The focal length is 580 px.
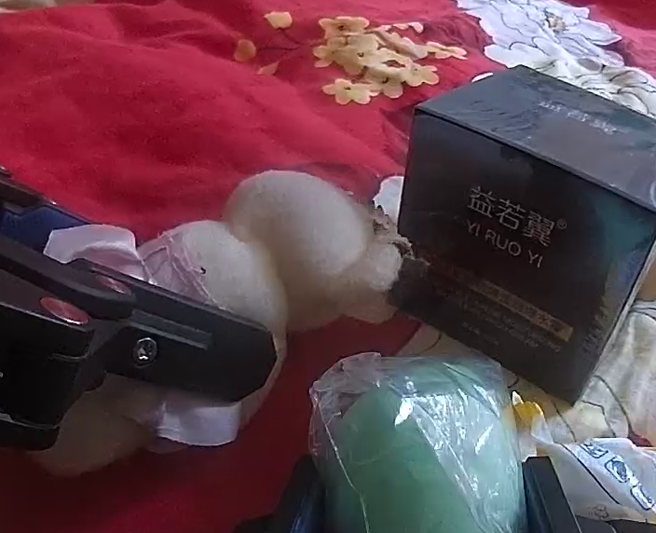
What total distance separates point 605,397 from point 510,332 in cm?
3.7

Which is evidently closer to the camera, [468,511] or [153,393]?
[468,511]

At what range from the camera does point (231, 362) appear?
12.3cm

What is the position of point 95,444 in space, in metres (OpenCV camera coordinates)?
(-0.053, 0.038, 0.116)

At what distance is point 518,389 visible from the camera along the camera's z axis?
0.167 meters

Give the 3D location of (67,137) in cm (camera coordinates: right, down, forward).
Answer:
(-11.7, -5.8, 23.4)

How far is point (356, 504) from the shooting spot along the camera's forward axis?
9.4 centimetres

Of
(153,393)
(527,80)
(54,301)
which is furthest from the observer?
(527,80)

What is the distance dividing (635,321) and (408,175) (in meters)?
0.097

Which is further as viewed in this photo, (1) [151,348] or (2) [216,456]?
(2) [216,456]

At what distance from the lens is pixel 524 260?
152 millimetres

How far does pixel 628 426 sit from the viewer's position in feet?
0.496

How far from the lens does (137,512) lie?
0.131 metres

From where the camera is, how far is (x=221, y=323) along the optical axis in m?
0.119

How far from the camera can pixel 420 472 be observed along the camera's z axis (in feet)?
0.302

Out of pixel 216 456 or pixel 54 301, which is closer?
pixel 54 301

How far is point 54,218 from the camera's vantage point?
0.140 m

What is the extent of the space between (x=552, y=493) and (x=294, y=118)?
0.196 meters

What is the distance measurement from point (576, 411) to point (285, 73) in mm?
222

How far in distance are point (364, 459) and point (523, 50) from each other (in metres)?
0.319

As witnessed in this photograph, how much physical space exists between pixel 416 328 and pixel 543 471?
8.5 cm

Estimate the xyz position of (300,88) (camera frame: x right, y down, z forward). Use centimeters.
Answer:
(-1.6, -8.7, 27.6)

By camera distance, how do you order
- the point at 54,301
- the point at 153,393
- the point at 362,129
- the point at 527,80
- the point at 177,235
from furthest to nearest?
the point at 362,129, the point at 527,80, the point at 177,235, the point at 153,393, the point at 54,301
